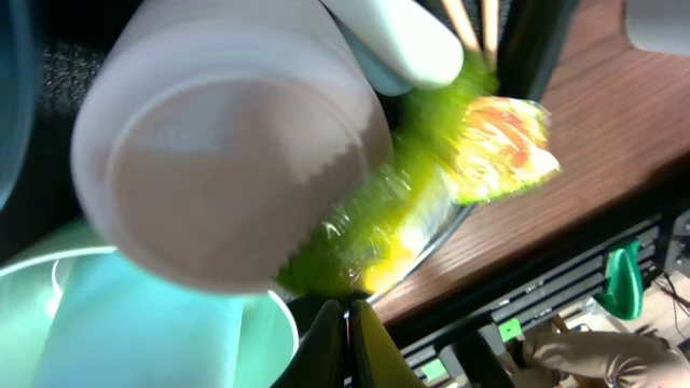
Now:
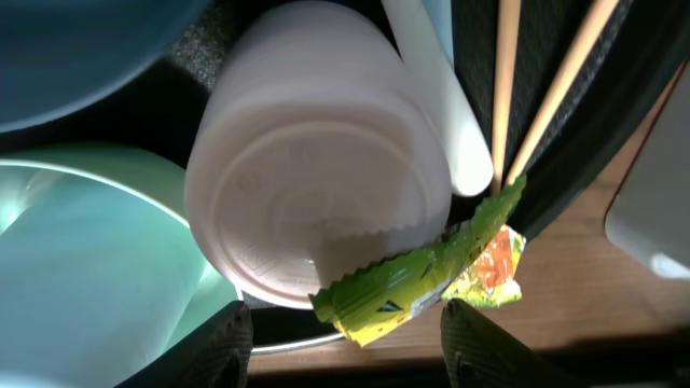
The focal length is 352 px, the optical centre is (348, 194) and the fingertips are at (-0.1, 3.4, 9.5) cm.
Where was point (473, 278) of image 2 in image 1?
[498, 166]
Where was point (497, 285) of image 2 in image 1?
[524, 162]
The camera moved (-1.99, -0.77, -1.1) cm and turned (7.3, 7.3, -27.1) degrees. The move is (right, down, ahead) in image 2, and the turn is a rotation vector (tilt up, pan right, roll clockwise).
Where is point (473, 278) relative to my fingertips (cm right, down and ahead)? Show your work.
In image 1: (498, 166)
Lens distortion: small
With the camera's turn undone = (498, 166) rotated by (-7.3, -7.3, 27.1) degrees = (436, 268)
Shift in x = 436 - 473 = -37 px
Pixels from centre = 436 - 348 = 88 px
Depth = (focal length * move right - pixels from centre * move ahead) / shift = (352 * (-1.99) - 88 * (-1.1)) / (-37) = (-700.48 - (-96.8)) / (-37) = -603.68 / (-37) = 16.3 cm
Right of the camera = (x - centre x) * depth / focal length = (473 - 348) * 16.3 / 352 = 5.8 cm
Down from the camera = (y - centre y) * depth / focal length = (278 - 194) * 16.3 / 352 = 3.9 cm
From the fingertips = (right, down, depth) - fingertips = (5.8, 3.9, 16.3) - (-0.1, 3.4, 9.5) = (5.9, 0.5, 6.8) cm
Would closing now pinch that exact spot? no
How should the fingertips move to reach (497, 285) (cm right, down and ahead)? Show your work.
In image 1: (524, 162)
Lens distortion: small
With the camera's turn undone = (524, 162) rotated by (-7.3, -7.3, 27.1) degrees = (459, 276)
Shift in x = 459 - 497 = -38 px
Pixels from centre = 459 - 348 = 111 px
Depth = (focal length * move right - pixels from centre * move ahead) / shift = (352 * (-1.99) - 111 * (-1.1)) / (-38) = (-700.48 - (-122.1)) / (-38) = -578.38 / (-38) = 15.2 cm
Right of the camera = (x - centre x) * depth / focal length = (497 - 348) * 15.2 / 352 = 6.4 cm
Down from the camera = (y - centre y) * depth / focal length = (285 - 194) * 15.2 / 352 = 3.9 cm
From the fingertips = (right, down, depth) - fingertips = (6.4, 3.9, 15.2) - (-0.1, 3.4, 9.5) = (6.5, 0.5, 5.7) cm
Would closing now pinch that exact spot? no
